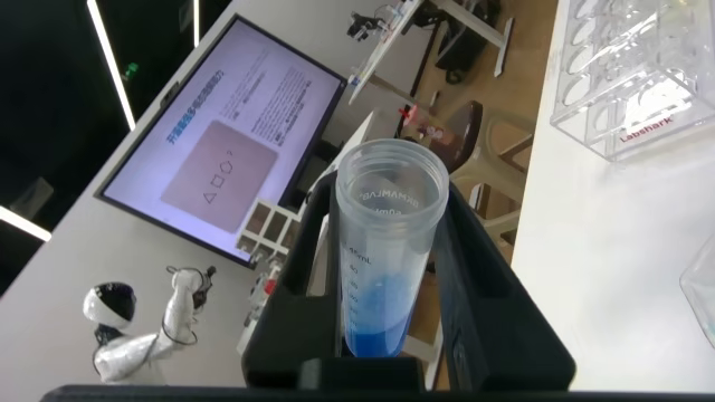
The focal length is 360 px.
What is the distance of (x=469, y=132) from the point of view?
120.9 cm

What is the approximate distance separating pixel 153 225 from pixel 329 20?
8.606 feet

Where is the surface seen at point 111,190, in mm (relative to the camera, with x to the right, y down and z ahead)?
(-1629, -65, 2432)

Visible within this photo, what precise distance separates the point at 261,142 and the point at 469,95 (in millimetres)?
1627

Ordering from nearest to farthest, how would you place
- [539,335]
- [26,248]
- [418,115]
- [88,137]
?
[539,335]
[418,115]
[26,248]
[88,137]

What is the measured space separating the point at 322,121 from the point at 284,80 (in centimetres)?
47.4

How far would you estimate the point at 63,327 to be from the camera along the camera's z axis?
94.13 inches

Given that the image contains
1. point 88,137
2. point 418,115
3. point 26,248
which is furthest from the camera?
point 88,137

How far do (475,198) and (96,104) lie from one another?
5.257 metres

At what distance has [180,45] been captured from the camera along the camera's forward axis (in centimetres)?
554.6

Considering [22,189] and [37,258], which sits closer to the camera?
[37,258]

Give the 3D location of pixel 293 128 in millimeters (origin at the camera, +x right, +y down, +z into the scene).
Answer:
(-483, -595, 3030)

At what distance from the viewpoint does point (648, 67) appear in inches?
9.48

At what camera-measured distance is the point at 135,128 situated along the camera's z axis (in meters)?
2.809

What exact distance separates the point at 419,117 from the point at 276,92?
2103mm

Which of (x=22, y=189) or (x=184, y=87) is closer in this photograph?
(x=184, y=87)

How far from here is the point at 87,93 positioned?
15.230 ft

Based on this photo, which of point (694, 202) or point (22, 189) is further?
point (22, 189)

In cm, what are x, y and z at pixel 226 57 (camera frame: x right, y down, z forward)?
(-103.3, -118.0, 297.6)

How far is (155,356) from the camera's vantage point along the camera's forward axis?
1335 millimetres

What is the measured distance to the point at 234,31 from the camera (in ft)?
10.061

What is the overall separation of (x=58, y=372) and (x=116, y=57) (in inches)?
158.88

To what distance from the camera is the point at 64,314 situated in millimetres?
2411
